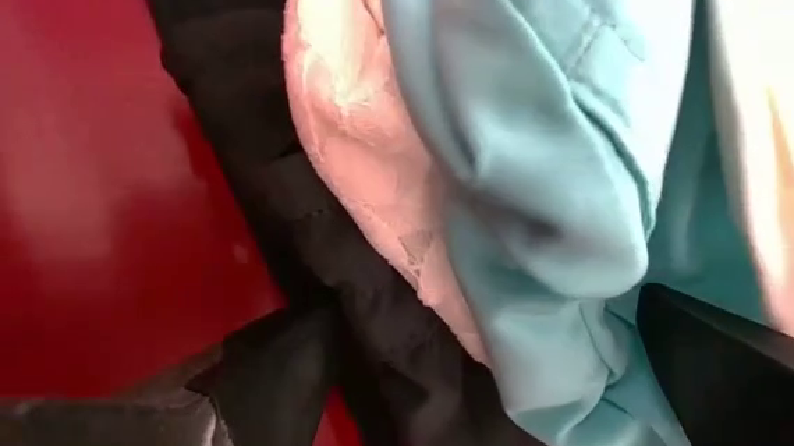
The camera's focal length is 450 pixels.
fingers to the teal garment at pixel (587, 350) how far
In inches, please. 1.1 inches.
